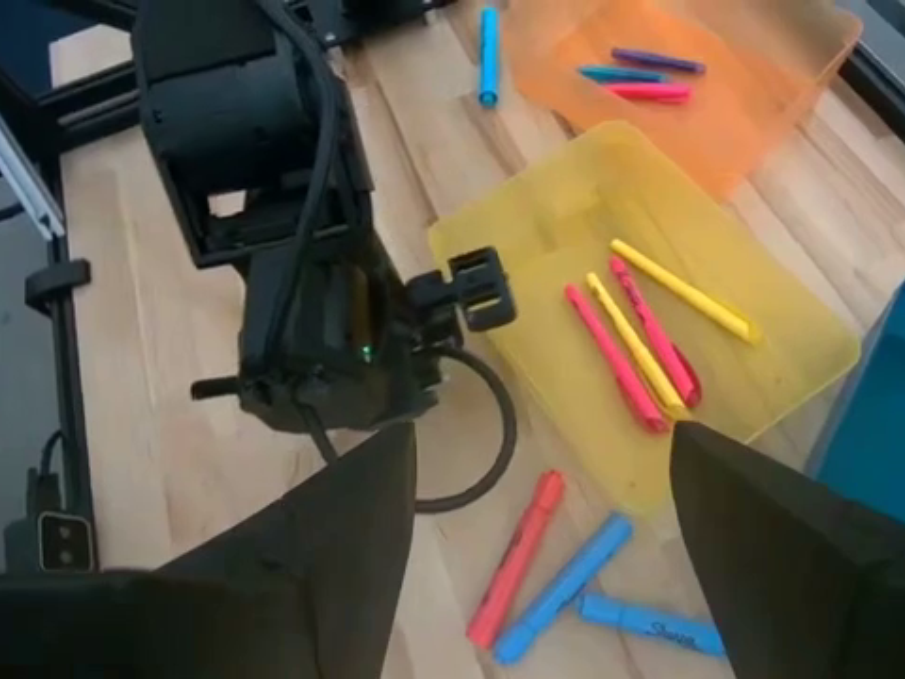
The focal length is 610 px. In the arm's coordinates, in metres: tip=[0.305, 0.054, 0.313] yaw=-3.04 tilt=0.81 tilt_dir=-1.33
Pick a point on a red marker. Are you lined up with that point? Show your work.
Red marker: at (530, 527)
Going straight down, the gripper lands at: (579, 580)
Gap right in the image ≈ -0.031 m
Gap up in the image ≈ 0.034 m
Image right, in the arm's axes = (cos(yaw), sin(yaw)) = (cos(-3.04), sin(-3.04)) = (-0.995, -0.101)
Image up, in the arm's axes = (-sin(yaw), cos(yaw)) = (0.101, -0.995)
Move = gap right × image right + gap up × image up = -0.031 × (-0.995, -0.101) + 0.034 × (0.101, -0.995) = (0.034, -0.031) m
Target = tip + move = (0.305, 0.054) + (0.034, -0.031) = (0.339, 0.023) m
Length of the move = √(0.034² + (-0.031)²) = 0.046 m
Lined up (within 0.02 m)? 0.046 ≥ 0.02, so no
